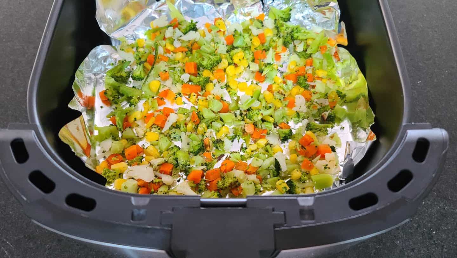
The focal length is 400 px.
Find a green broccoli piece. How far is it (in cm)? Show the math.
Position in the image: (318, 128)
Edges: (306, 126), (328, 130)
Size in pixels = √((328 − 306)² + (130 − 126)²) = 22 px
Real size ≈ 1.6 cm
Distance = focal length × real size / size in pixels = 400 × 1.6 / 22 = 29.1 cm
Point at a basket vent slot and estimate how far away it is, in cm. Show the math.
Position in the image: (80, 202)
Edges: (65, 198), (95, 205)
Size in pixels = √((95 − 65)² + (205 − 198)²) = 31 px
Real size ≈ 1.6 cm
Distance = focal length × real size / size in pixels = 400 × 1.6 / 31 = 20.6 cm
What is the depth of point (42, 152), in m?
0.21
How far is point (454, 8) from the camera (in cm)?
38.7
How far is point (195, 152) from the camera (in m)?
0.27
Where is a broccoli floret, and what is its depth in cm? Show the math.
Position in the image: (208, 60)
Edges: (196, 58), (220, 62)
Size in pixels = √((220 − 196)² + (62 − 58)²) = 24 px
Real size ≈ 1.8 cm
Distance = focal length × real size / size in pixels = 400 × 1.8 / 24 = 30.0 cm
